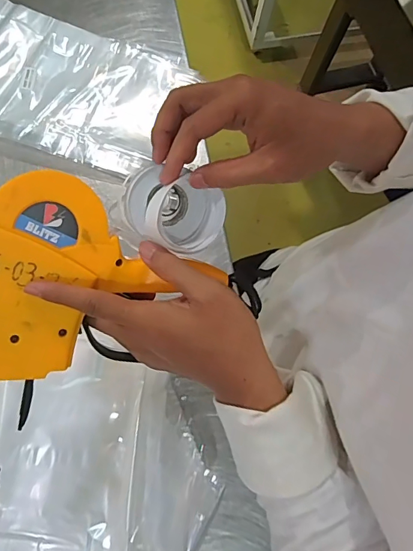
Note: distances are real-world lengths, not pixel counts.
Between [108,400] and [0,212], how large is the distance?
282 mm

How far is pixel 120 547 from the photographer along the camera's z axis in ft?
1.463

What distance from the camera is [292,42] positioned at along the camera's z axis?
5.086ft

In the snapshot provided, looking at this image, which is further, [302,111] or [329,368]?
[329,368]

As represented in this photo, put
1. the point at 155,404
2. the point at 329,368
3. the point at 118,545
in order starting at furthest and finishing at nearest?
1. the point at 155,404
2. the point at 118,545
3. the point at 329,368

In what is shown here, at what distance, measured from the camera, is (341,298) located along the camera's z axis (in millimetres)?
365

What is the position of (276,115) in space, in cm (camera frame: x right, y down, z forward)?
(4.5, -10.7, 26.8)

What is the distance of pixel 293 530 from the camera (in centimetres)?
32.1

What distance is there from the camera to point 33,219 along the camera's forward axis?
28.0 cm

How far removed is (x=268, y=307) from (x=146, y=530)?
25.5cm

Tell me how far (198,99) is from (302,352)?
0.229 meters

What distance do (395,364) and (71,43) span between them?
2.061ft

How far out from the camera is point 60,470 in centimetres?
46.5

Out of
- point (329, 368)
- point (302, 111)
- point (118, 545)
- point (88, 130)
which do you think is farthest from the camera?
point (88, 130)

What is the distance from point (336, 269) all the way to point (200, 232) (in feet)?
0.415

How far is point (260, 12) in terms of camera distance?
56.76 inches

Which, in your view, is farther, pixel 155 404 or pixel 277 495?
pixel 155 404

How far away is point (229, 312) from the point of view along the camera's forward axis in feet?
0.965

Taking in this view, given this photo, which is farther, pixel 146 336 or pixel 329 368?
pixel 329 368

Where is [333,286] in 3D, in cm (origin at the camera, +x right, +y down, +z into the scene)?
(10.5, 0.4, 37.8)

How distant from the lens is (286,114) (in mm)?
268

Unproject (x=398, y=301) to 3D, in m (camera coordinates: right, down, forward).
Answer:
(0.127, 0.013, 0.308)

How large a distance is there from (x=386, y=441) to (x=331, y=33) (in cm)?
104.2
